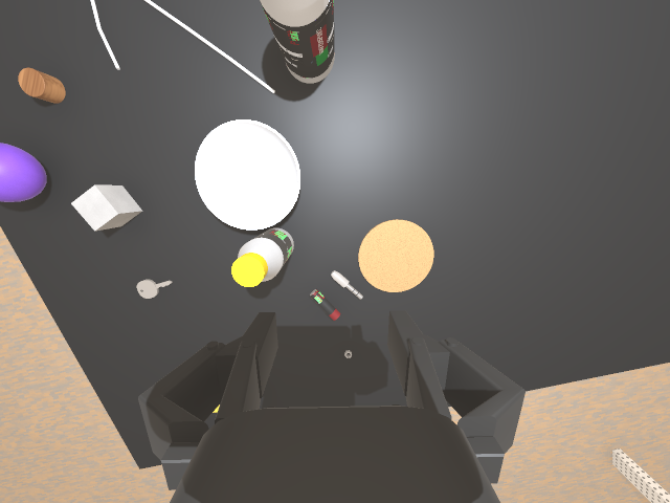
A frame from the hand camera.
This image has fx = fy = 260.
Distance between the spot at pixel [121, 291] and the coaster @ [396, 256] please
Answer in metres. Answer in JSON.
Answer:
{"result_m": 0.392}
Depth of the cube @ [107, 206] from the viewer? Answer in metres. Answer in JSON.
Answer:
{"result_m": 0.299}
I'd like the distance from the camera to the coaster @ [396, 256]. Answer in metres. Answer in JSON.
Answer:
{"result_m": 0.346}
Need the closer of the plug @ [344, 283] and the bottle @ [262, 257] to the camera. Answer in JSON.
Answer:
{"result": "bottle"}
What is the distance between the cube @ [107, 206] and the plug @ [344, 283], measured point to point? Answer in metres. Answer in JSON.
Answer:
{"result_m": 0.300}
How far away from the viewer does the key @ [150, 288] sit? Answer in metres. Answer in JSON.
Answer:
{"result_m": 0.361}
Estimate how far from the lens the battery @ [325, 304] is. Answer in metres. Answer in JSON.
Answer:
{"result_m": 0.353}
